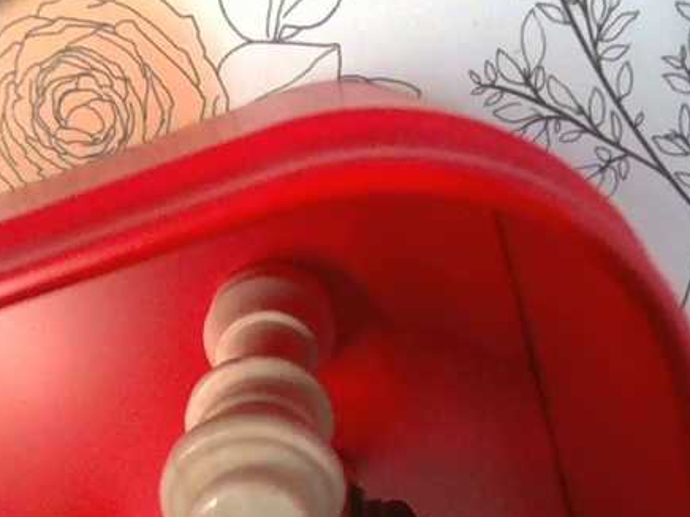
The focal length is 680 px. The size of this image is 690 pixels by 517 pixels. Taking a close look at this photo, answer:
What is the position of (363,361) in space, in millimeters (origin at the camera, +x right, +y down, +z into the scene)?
(3, 16, 103)

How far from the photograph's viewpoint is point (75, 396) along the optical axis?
101 millimetres

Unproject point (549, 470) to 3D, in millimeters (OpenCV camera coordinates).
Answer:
(33, 35, 111)

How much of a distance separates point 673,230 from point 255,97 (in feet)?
0.207

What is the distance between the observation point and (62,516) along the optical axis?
10.7 cm

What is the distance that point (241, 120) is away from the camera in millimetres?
84

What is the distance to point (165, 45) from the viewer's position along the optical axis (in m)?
0.090

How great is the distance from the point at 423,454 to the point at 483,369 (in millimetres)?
17

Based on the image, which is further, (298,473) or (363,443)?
(363,443)

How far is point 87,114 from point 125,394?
42mm

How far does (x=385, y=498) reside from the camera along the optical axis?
4.33 inches

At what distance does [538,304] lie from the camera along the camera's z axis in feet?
0.326

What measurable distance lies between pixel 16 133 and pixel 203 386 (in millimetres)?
47

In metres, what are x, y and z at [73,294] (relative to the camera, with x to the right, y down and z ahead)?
(-0.040, 0.005, 0.097)

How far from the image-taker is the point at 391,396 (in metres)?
0.105

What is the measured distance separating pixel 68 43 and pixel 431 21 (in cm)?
4.8

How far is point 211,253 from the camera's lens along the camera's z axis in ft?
0.316

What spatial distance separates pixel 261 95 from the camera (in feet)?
0.305

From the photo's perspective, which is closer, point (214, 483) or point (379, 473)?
point (214, 483)

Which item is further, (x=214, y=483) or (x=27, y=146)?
(x=27, y=146)
